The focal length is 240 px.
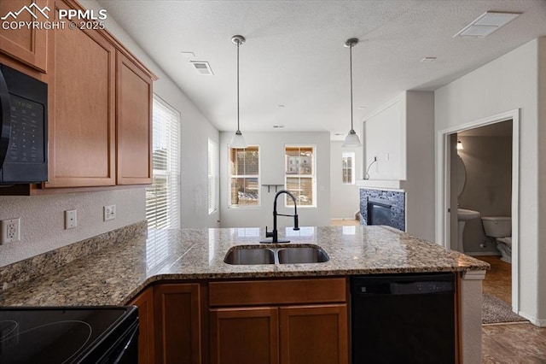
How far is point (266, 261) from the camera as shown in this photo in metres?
1.85

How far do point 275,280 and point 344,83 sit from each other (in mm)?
2851

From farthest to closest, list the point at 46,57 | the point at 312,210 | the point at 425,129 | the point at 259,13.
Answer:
the point at 312,210, the point at 425,129, the point at 259,13, the point at 46,57

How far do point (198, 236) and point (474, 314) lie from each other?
1.94 m

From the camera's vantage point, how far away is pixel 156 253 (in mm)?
1628

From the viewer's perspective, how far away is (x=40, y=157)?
35.6 inches

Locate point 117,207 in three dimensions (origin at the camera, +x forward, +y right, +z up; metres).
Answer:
(1.94, -1.24, -0.20)

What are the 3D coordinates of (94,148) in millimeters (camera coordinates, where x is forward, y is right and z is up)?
(1264, -925, 174)

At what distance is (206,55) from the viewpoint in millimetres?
2510

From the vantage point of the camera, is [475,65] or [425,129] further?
[425,129]

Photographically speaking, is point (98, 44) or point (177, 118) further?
point (177, 118)

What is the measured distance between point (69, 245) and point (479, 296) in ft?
7.80

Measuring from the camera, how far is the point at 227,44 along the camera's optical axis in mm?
2303

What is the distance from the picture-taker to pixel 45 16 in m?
0.97

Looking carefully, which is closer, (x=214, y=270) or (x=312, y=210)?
(x=214, y=270)

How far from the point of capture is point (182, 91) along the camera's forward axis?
3488 mm

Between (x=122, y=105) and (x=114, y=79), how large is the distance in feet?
0.48

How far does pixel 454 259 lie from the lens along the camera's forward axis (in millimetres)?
1453

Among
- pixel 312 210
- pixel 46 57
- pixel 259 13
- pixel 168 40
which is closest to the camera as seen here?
pixel 46 57

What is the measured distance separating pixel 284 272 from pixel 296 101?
10.8 ft

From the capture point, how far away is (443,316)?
4.41ft

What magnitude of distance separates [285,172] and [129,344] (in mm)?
5924

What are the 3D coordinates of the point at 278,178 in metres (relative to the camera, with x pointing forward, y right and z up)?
(6.60, 0.15, 0.10)
